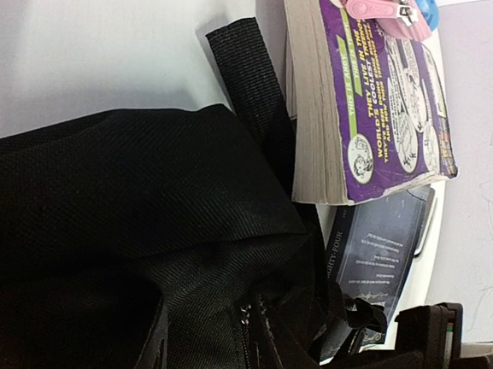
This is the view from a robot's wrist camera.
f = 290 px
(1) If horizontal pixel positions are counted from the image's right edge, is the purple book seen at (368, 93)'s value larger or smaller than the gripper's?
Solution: smaller
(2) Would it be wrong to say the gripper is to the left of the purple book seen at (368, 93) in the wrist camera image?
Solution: no
